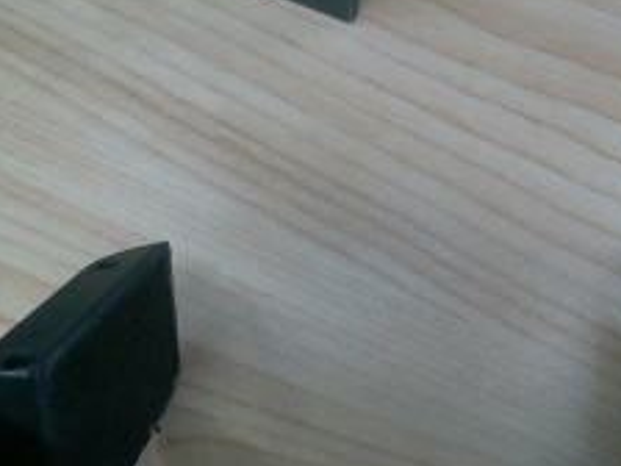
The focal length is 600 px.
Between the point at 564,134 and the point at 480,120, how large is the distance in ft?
0.06

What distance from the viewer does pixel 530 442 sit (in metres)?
0.09

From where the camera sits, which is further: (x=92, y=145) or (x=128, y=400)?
(x=92, y=145)

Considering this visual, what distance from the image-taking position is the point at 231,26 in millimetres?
142

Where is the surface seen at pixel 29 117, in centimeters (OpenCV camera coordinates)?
(-5.9, -2.4, 13.2)

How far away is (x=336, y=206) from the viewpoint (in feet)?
0.38

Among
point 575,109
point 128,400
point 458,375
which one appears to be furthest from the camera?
point 575,109

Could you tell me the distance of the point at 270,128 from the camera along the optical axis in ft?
0.41

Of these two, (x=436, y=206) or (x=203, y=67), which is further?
(x=203, y=67)

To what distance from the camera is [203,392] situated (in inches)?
3.95

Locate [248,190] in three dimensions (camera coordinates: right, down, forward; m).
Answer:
(-0.012, -0.008, 0.119)

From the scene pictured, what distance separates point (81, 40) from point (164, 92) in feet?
0.09

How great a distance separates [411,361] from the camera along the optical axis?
0.327ft

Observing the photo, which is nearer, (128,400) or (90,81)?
(128,400)

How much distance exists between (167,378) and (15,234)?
1.79 inches

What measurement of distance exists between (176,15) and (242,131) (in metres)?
0.04

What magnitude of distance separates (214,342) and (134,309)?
0.093ft

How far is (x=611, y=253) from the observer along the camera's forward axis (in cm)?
10.7

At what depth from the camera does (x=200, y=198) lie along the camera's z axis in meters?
0.12

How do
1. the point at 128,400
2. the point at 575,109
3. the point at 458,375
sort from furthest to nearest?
the point at 575,109, the point at 458,375, the point at 128,400

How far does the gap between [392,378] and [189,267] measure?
0.137 ft

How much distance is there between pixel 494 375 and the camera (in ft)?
0.32

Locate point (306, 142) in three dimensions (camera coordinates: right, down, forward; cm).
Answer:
(-0.1, -1.8, 12.4)
